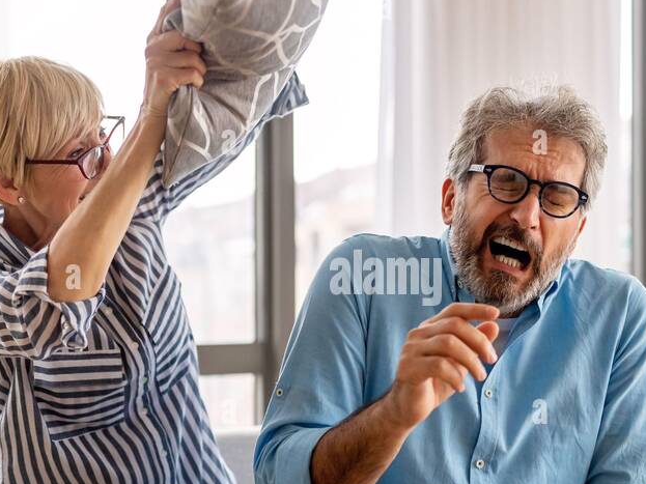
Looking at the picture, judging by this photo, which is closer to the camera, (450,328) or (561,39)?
(450,328)

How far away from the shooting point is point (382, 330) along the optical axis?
1674mm

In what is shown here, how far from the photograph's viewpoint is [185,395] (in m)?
1.84

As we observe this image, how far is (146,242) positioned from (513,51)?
1975 mm

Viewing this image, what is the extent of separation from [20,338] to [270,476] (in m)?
0.40

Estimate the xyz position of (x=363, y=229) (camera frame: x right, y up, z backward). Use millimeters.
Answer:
(121, 36, -3424)

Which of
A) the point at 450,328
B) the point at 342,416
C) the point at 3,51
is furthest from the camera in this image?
the point at 3,51

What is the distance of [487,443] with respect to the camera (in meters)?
1.62

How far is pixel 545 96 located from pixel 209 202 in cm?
163

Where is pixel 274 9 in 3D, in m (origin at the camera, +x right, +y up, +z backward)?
(-0.06, 0.30, -1.51)

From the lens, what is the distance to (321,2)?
5.22ft

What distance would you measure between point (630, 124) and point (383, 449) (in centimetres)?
260

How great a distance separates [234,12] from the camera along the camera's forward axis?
1482 mm

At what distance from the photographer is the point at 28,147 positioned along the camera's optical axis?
5.59ft

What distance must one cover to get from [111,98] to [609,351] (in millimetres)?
1767

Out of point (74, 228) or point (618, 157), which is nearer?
point (74, 228)

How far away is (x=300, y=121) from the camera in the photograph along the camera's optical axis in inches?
130

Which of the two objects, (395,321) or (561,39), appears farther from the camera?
(561,39)

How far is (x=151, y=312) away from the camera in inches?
69.1

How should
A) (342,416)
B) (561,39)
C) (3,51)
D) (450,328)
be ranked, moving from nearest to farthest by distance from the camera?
1. (450,328)
2. (342,416)
3. (3,51)
4. (561,39)

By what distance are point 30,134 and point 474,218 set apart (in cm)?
65

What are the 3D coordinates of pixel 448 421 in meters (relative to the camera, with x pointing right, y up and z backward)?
(0.18, -0.26, -1.63)

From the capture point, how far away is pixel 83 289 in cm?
153
